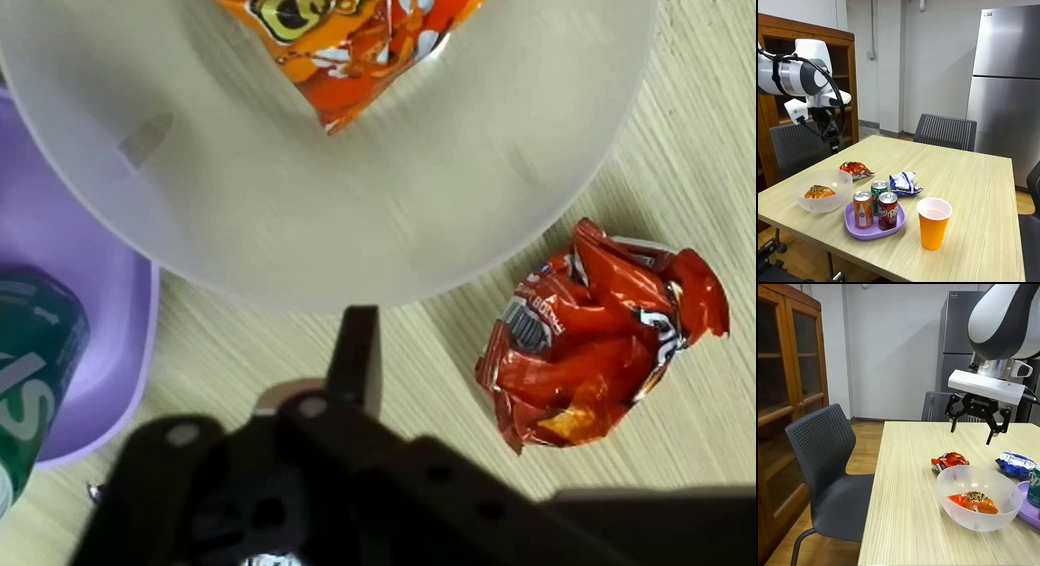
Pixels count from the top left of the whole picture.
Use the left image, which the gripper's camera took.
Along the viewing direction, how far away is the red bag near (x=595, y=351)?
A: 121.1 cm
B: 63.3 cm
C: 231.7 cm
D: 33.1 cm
D
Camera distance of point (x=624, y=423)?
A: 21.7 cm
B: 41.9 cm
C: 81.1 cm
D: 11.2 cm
B
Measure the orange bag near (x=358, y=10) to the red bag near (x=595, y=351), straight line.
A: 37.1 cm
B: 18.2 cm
B
